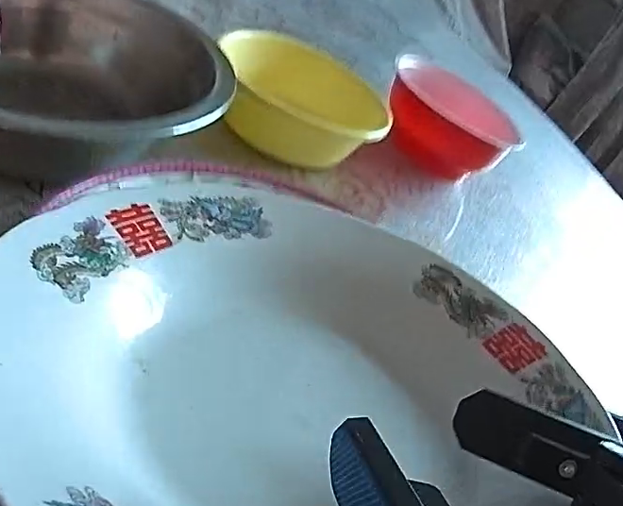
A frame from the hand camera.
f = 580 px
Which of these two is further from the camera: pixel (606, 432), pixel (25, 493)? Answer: Looks like pixel (606, 432).
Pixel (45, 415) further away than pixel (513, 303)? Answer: no
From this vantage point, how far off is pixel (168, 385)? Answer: The camera is 16.1 cm from pixel (168, 385).
